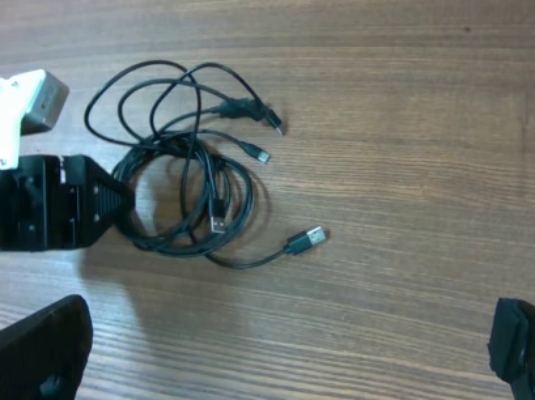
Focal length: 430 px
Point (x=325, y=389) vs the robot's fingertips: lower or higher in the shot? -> lower
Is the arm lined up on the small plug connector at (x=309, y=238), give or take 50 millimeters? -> nope
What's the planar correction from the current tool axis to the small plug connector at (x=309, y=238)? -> right 8 millimeters; down 125 millimeters
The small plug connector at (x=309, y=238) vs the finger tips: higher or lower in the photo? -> higher
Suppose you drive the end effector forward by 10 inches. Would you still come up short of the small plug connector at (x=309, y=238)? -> nope
